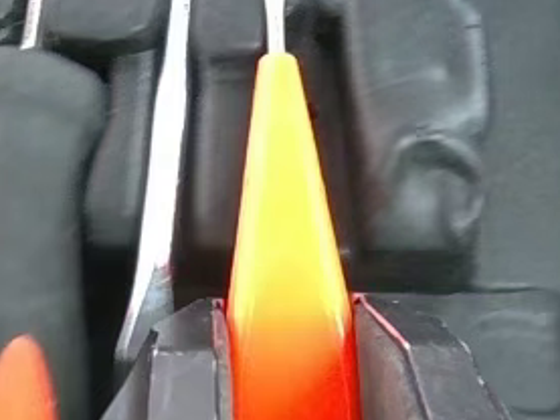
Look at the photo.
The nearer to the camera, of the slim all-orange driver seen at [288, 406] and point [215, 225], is the slim all-orange driver seen at [288, 406].
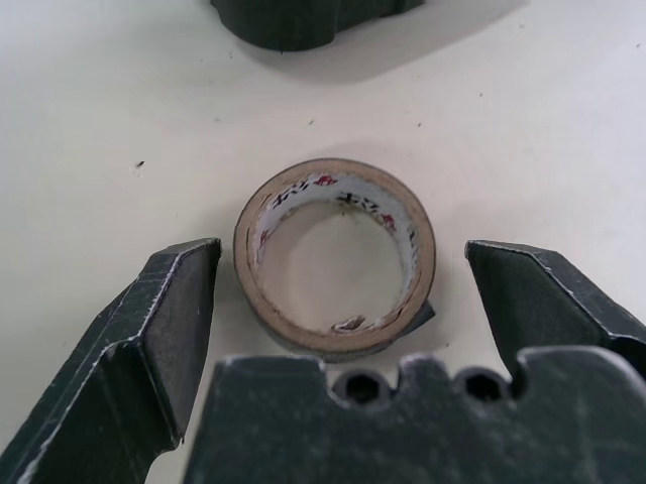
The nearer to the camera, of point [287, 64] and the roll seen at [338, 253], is the roll seen at [338, 253].
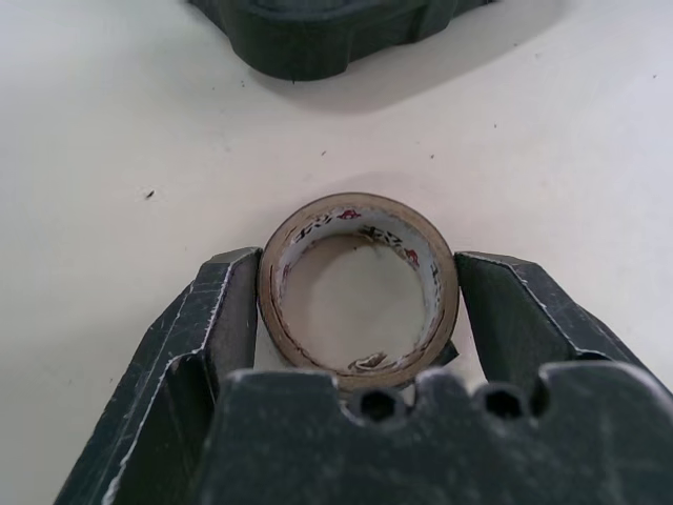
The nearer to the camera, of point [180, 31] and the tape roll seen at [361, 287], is the tape roll seen at [361, 287].
